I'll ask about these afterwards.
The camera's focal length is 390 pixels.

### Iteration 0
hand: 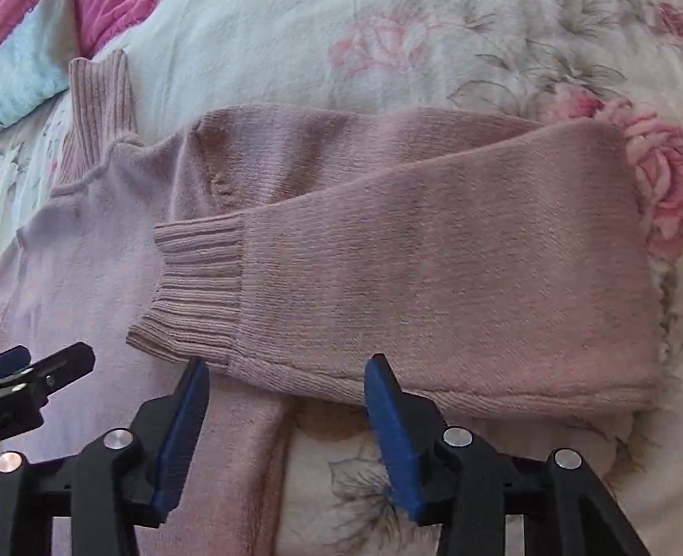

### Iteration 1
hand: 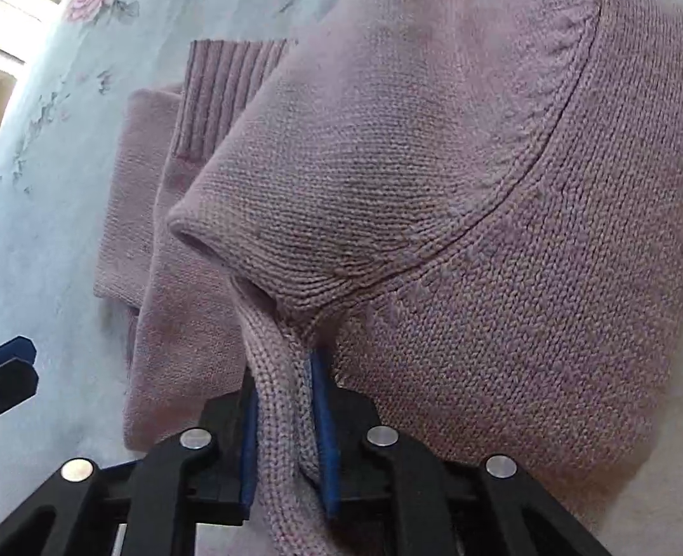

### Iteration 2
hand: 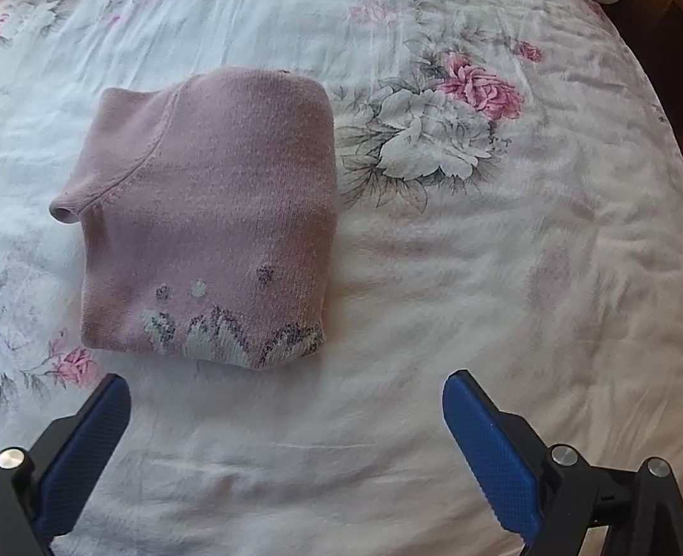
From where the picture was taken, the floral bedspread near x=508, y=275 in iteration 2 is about 356 mm away.
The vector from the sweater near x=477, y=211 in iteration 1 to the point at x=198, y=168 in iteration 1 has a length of 159 mm.
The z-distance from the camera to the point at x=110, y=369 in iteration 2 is 291 mm.
